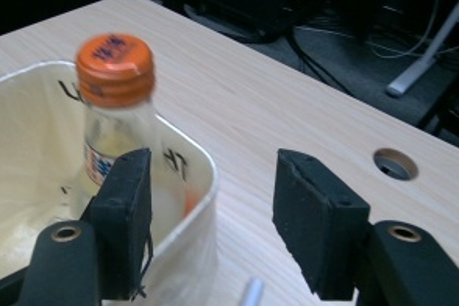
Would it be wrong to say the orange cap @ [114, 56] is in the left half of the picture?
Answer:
no
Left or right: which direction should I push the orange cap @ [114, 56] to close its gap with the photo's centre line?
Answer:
right
